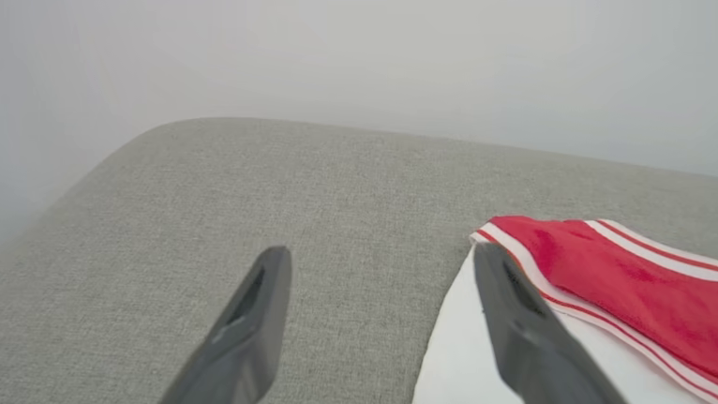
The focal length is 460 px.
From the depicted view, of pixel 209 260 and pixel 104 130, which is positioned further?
pixel 104 130

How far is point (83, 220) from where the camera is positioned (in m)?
0.337

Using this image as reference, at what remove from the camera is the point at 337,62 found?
590 mm

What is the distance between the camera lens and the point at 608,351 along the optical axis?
0.746 feet

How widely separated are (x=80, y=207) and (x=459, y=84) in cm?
43.2

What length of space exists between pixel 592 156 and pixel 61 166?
82.9 cm

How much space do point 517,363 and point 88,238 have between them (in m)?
0.319

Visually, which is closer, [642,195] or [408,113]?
[642,195]

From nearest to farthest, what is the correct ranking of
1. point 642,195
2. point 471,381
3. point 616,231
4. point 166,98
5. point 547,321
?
point 547,321 → point 471,381 → point 616,231 → point 642,195 → point 166,98

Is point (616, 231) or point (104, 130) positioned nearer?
point (616, 231)

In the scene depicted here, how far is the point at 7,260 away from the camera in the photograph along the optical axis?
307mm

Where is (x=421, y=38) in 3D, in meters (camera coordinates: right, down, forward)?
(0.075, -0.197, 0.553)

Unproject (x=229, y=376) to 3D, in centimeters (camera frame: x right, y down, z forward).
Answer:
(-1.9, 2.6, 6.9)

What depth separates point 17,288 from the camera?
28.5cm

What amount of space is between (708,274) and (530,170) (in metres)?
0.160

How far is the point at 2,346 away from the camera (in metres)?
0.249

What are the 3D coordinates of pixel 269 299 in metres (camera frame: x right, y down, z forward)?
(-0.016, 0.017, 0.082)

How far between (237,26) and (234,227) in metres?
0.363

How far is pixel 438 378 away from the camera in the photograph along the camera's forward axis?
0.723ft

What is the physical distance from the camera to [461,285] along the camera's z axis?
265 millimetres

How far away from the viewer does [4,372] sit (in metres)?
0.236

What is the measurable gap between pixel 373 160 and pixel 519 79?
0.898 feet

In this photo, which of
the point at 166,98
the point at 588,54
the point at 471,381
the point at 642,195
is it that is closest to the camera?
the point at 471,381
